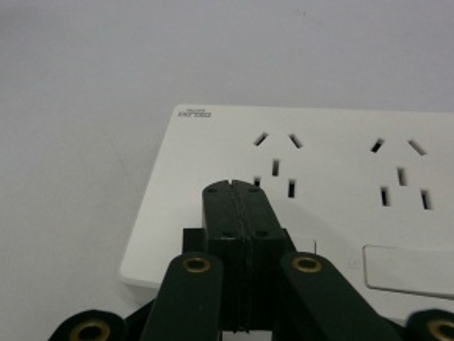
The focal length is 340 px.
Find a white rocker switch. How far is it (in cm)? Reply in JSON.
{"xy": [420, 271], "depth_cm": 9.9}
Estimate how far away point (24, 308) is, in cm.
13.5
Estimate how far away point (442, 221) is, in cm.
10.7
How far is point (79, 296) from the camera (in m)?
0.135
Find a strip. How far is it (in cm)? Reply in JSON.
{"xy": [354, 172], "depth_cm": 12.2}
